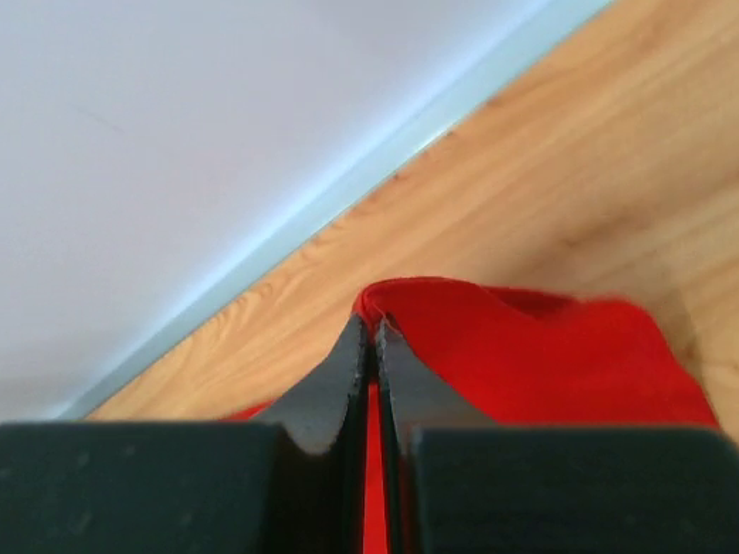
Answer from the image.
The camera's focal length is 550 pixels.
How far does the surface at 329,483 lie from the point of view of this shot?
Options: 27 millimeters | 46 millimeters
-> 46 millimeters
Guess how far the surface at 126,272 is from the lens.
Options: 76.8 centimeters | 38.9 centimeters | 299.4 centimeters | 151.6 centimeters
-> 38.9 centimeters
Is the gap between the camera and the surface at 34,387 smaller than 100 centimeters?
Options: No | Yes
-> Yes
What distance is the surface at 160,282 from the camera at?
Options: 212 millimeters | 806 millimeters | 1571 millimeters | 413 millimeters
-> 413 millimeters
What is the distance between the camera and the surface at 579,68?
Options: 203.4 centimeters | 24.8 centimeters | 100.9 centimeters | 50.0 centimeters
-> 24.8 centimeters
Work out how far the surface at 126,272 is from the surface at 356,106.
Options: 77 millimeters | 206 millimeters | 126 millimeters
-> 206 millimeters
